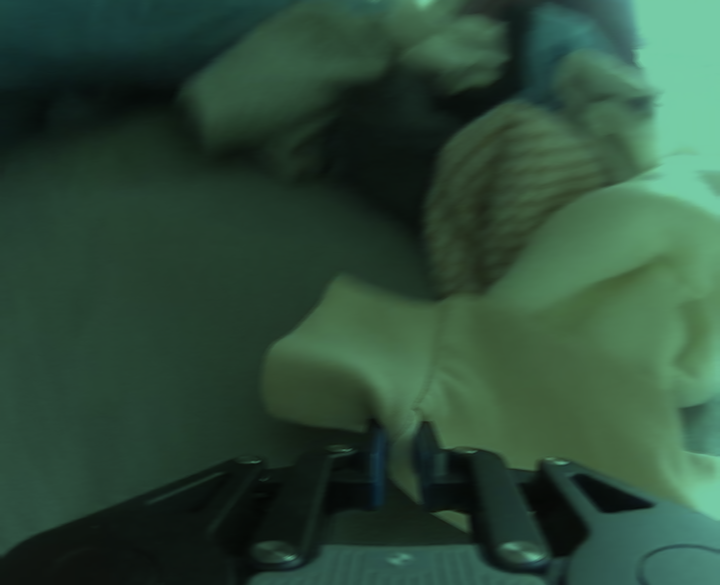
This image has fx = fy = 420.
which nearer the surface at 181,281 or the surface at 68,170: surface at 181,281
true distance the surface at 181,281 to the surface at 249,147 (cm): 17.7
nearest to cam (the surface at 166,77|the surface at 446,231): surface at 446,231
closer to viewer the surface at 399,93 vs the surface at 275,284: surface at 275,284
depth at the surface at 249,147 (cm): 36.6
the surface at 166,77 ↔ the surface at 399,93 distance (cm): 23.8
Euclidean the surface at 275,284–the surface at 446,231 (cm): 13.2
